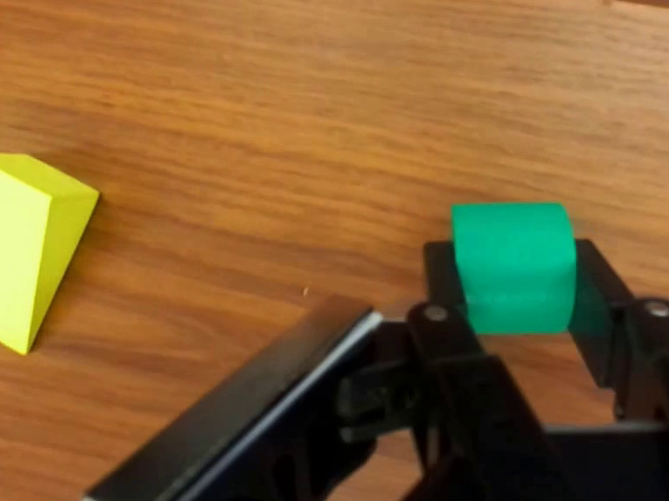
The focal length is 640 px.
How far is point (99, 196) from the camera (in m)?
0.214
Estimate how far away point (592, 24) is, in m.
0.193
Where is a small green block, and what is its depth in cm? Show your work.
Location: (511, 236)
Endpoints: (513, 203), (516, 333)
Size in the image = √((516 − 513)² + (333 − 203)²) = 130 px
True size ≈ 3.4 cm
Depth = focal length × true size ÷ size in the image = 640 × 3.4 ÷ 130 = 16.7 cm
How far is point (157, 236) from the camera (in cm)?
21.2
